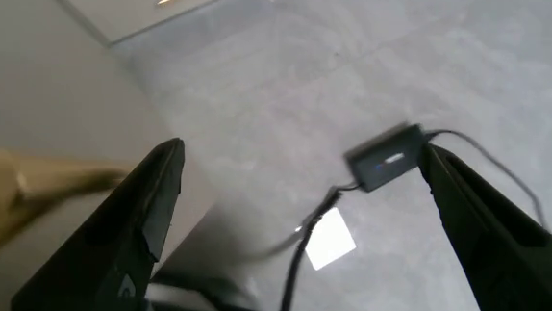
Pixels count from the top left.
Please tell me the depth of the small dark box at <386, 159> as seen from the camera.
82.9cm.

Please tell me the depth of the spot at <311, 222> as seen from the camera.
81.9cm.

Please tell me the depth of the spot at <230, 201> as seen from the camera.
79.6cm.

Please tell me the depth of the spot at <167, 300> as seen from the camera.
53.5cm.

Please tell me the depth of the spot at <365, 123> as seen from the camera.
84.5cm.

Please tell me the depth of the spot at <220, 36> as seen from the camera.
78.6cm.

